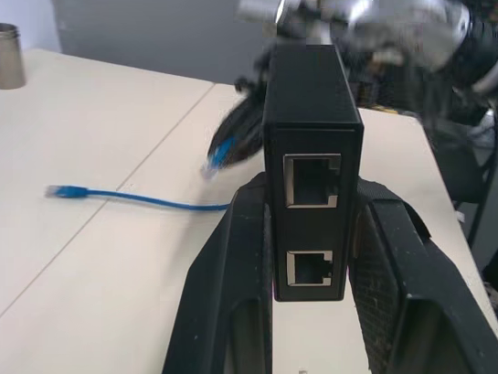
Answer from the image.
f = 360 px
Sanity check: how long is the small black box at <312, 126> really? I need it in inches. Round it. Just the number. 3
